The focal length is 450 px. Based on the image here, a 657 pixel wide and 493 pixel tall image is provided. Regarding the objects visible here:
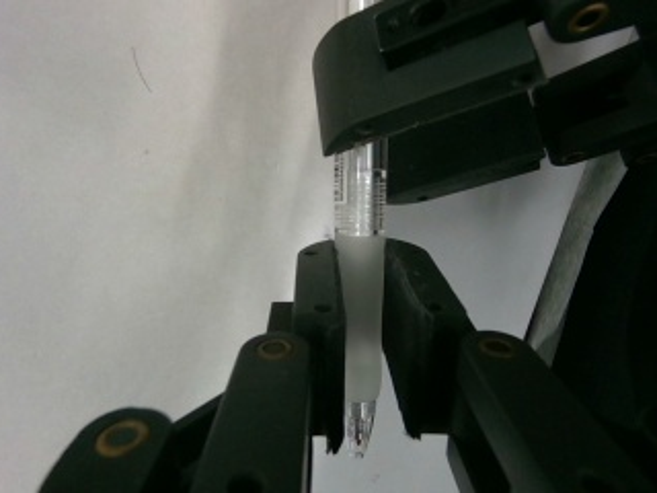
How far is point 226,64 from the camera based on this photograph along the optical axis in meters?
0.143

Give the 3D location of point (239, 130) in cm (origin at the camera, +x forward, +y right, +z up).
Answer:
(14.6, -2.9, 3.8)

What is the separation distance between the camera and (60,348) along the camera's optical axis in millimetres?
147

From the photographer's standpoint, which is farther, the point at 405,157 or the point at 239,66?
the point at 239,66

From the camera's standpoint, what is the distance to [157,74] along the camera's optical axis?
0.142 meters

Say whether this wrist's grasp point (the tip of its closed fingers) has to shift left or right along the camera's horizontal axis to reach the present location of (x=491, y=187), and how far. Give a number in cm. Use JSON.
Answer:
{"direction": "right", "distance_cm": 4.9}

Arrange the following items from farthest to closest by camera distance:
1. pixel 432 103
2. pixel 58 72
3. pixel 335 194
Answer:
1. pixel 58 72
2. pixel 335 194
3. pixel 432 103

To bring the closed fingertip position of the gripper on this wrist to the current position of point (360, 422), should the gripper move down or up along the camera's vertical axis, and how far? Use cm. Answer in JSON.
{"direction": "down", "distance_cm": 3.0}

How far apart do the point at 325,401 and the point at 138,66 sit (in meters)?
0.124

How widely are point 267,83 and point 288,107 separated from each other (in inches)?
0.40

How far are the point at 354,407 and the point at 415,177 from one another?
58 millimetres

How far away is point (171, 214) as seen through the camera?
5.76 inches

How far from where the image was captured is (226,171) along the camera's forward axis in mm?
147

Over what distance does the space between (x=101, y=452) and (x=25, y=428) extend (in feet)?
0.428

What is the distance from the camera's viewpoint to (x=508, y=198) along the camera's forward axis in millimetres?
157

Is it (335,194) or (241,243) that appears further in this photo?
(241,243)

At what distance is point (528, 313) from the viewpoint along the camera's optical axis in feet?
0.532

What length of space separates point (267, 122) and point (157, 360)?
0.088 m

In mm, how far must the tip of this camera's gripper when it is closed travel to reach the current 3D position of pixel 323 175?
49

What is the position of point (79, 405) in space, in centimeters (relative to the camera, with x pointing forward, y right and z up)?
(14.9, -8.5, -5.4)

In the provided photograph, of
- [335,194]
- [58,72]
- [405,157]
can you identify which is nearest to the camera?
[335,194]

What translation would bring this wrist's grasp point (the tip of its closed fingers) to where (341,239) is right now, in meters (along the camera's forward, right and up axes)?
(-0.025, -0.005, 0.009)

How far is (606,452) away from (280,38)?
0.139 m

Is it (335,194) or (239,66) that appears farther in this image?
(239,66)

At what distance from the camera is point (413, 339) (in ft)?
0.241

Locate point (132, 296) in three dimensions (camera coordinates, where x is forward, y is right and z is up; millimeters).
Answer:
(148, -65, -17)

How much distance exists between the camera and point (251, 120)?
146mm
